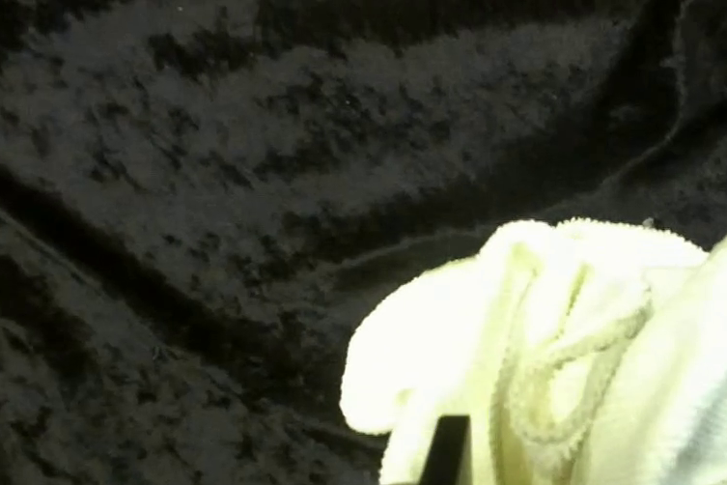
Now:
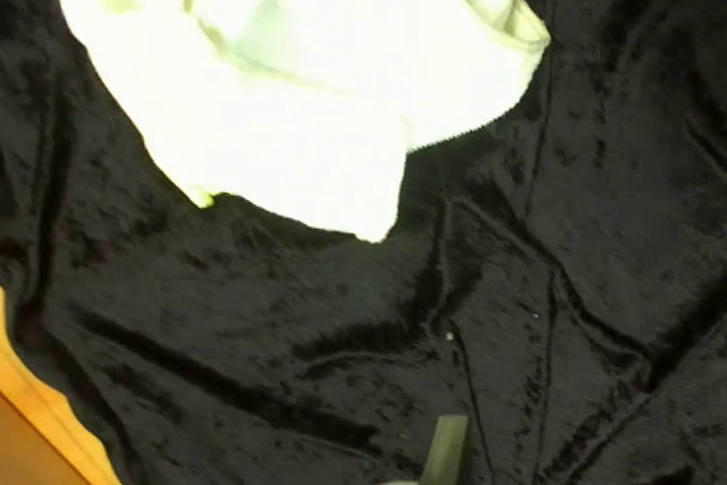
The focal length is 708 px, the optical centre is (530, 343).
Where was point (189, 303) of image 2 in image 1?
[151, 140]
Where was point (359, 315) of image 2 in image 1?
[464, 183]
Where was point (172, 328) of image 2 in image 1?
[107, 189]
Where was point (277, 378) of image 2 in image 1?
[279, 304]
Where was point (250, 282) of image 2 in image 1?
[272, 104]
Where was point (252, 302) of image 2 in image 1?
[267, 145]
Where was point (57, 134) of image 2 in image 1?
out of view
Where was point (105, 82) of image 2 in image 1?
out of view
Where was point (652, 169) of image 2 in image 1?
out of view
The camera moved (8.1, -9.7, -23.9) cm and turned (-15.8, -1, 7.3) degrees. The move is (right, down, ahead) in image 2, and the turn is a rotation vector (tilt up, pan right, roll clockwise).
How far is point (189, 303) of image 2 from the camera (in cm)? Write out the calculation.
Same point in image 1: (151, 140)
Lens distortion: small
Corrected for the turn = (151, 140) rotated by (15.8, 1, -7.3) degrees = (85, -34)
Disparity in y = -34 − 303 = -337 px
Pixels from centre = -34 − 343 = -377 px
Depth = (focal length × move down − pixels from centre × move ahead) ÷ disparity = (708 × (-9.7) − (-377) × (-23.9)) ÷ (-337) = (-6867.6 − 9010.3) ÷ (-337) = -15877.9 ÷ (-337) = 47.1 cm
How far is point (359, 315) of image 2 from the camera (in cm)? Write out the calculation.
Same point in image 1: (464, 183)
Lens distortion: small
Corrected for the turn = (464, 183) rotated by (15.8, 1, -7.3) degrees = (435, -30)
Disparity in y = -30 − 315 = -345 px
Pixels from centre = -30 − 343 = -373 px
Depth = (focal length × move down − pixels from centre × move ahead) ÷ disparity = (708 × (-9.7) − (-373) × (-23.9)) ÷ (-345) = (-6867.6 − 8914.7) ÷ (-345) = -15782.3 ÷ (-345) = 45.7 cm
